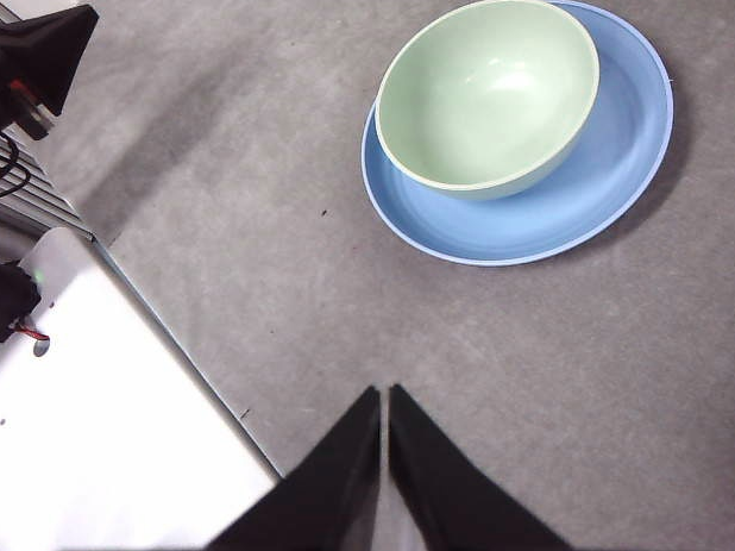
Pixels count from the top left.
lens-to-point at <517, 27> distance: 352 millimetres
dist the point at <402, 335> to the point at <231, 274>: 156 millimetres
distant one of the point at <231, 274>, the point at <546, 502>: The point at <231, 274>
